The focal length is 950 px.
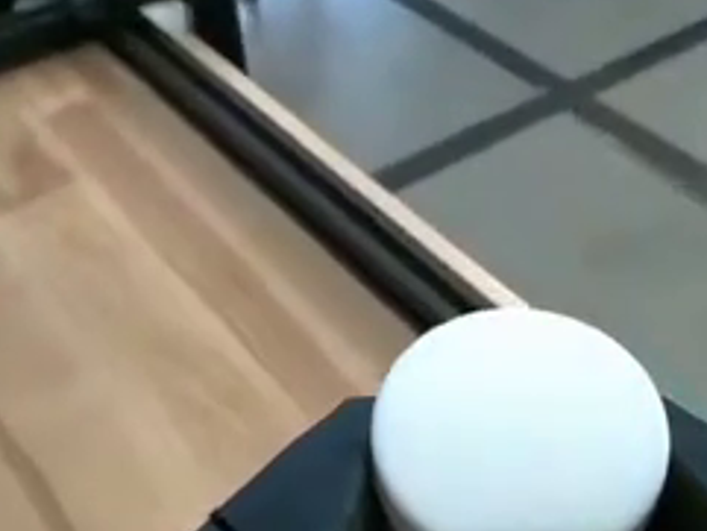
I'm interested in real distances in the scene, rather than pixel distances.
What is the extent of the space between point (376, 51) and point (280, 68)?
21.6cm

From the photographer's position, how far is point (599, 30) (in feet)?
6.979

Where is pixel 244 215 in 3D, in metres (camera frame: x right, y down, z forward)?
(-0.044, -0.021, 0.403)

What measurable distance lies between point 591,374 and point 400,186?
66.43 inches

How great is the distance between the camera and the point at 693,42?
2076mm

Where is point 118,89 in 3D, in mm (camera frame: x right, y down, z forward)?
(-113, -86, 478)

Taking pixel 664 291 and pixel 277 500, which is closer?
pixel 277 500

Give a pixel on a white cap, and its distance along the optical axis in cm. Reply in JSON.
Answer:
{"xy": [520, 444], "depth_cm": 8.5}

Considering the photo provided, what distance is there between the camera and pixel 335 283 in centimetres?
37.2

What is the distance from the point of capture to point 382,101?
1.967 metres

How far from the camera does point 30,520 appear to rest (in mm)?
303

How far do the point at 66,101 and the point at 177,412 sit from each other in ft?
0.674

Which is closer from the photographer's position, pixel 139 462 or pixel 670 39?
pixel 139 462

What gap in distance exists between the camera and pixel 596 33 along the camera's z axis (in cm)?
211.7

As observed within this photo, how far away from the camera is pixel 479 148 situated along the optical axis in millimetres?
1837

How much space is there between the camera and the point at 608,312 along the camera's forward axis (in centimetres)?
151.7

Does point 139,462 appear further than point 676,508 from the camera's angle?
Yes

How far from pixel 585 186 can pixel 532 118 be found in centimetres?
22.7
